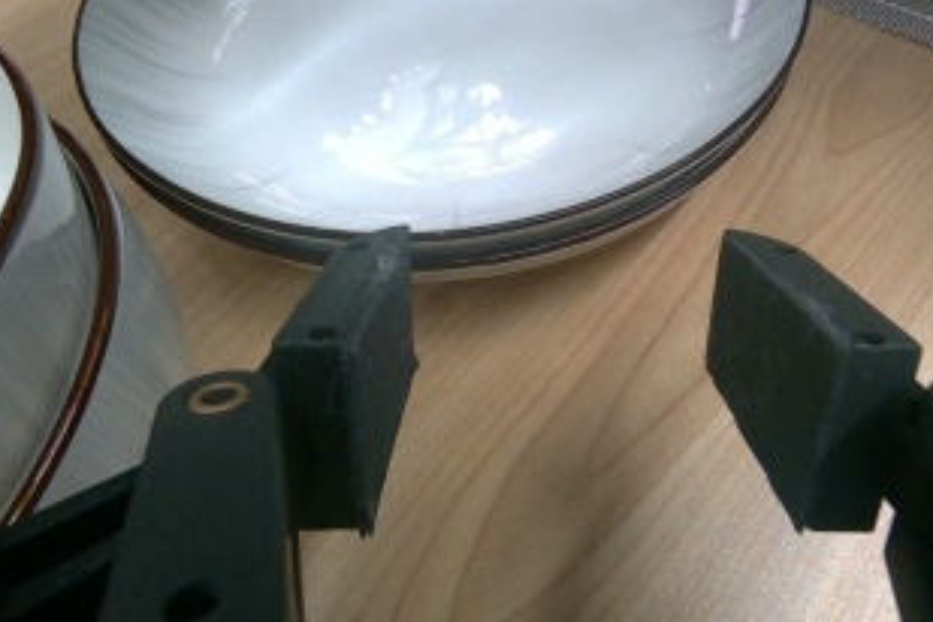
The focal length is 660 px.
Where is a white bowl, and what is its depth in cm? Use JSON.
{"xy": [448, 67], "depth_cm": 18.4}
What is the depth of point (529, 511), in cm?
12.8
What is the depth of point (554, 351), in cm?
14.7
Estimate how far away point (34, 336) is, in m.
0.071
